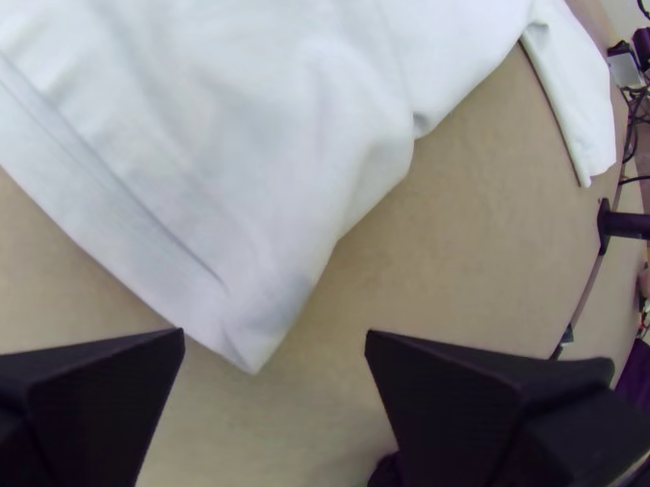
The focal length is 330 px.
Depth to the point at x=459, y=218, please.
19.1 centimetres
Report the depth value at the point at x=399, y=363.
9.2 centimetres
Can you tell how far the point at x=217, y=139 is from the camera?
13.5 centimetres
How far back from the lens is the point at x=180, y=182?
13.0 centimetres
